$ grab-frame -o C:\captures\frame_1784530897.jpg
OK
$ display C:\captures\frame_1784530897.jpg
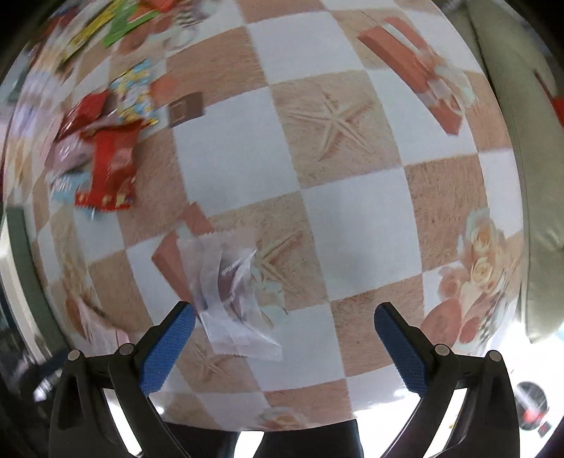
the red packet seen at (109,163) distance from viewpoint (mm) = 130
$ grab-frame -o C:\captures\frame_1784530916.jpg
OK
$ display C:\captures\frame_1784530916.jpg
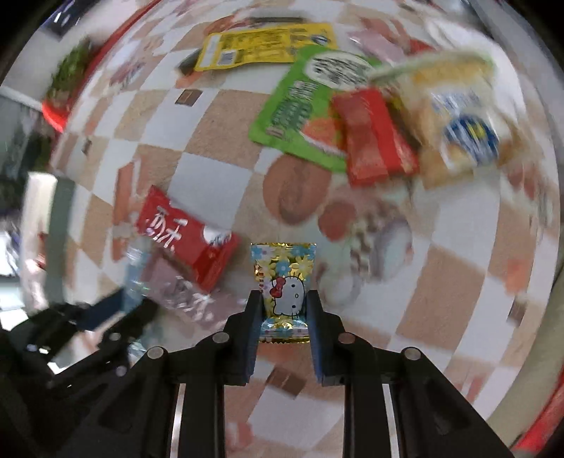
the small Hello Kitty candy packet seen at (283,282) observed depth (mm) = 115
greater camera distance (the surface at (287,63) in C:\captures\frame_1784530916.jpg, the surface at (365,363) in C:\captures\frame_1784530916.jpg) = surface at (287,63) in C:\captures\frame_1784530916.jpg
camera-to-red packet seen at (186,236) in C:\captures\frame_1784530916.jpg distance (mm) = 135
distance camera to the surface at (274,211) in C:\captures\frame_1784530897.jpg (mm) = 135
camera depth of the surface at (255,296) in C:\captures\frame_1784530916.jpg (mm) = 108
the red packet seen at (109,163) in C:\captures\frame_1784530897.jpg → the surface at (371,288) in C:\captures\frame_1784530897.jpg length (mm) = 227
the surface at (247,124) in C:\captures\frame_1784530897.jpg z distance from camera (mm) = 125
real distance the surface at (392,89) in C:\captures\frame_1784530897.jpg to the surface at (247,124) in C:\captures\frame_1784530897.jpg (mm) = 108
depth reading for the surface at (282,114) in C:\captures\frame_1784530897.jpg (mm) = 122
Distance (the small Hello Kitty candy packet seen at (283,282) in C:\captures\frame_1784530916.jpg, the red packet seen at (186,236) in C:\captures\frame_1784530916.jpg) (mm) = 72
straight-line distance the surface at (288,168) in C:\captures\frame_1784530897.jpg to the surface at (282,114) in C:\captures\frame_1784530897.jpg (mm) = 36
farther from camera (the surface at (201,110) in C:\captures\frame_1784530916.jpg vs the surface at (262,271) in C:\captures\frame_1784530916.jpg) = surface at (201,110) in C:\captures\frame_1784530916.jpg
